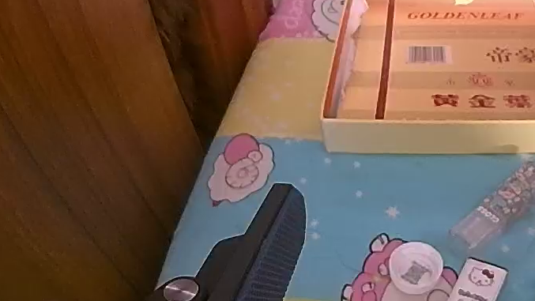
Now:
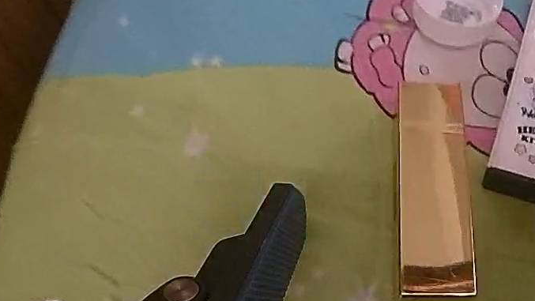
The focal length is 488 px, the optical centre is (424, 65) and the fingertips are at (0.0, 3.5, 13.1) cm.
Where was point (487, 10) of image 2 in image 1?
[435, 272]
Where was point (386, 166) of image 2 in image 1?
out of view
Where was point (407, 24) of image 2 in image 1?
[386, 277]
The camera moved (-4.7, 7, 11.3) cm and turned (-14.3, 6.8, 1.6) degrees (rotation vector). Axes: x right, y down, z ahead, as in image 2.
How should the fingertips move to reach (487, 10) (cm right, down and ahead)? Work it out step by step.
In image 1: (435, 272)
Lens distortion: too large to triangulate
Depth: about 16.3 cm
Right of the camera = (x - centre x) * depth / focal length = (487 - 424) * 16.3 / 488 = 2.1 cm
Down from the camera = (y - centre y) * depth / focal length = (10 - 65) * 16.3 / 488 = -1.8 cm
From the fingertips = (right, down, depth) - fingertips = (2.1, -1.8, 16.3) - (0.0, 3.5, 13.1) = (2.1, -5.3, 3.2) cm
Between the fingers? no
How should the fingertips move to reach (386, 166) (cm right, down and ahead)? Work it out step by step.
In image 1: out of view, so can't triangulate
Depth: about 13.6 cm
Right of the camera = (x - centre x) * depth / focal length = (386 - 424) * 13.6 / 488 = -1.1 cm
Down from the camera = (y - centre y) * depth / focal length = (166 - 65) * 13.6 / 488 = 2.8 cm
From the fingertips = (right, down, depth) - fingertips = (-1.1, 2.8, 13.6) - (0.0, 3.5, 13.1) = (-1.1, -0.7, 0.5) cm
Between the fingers? maybe
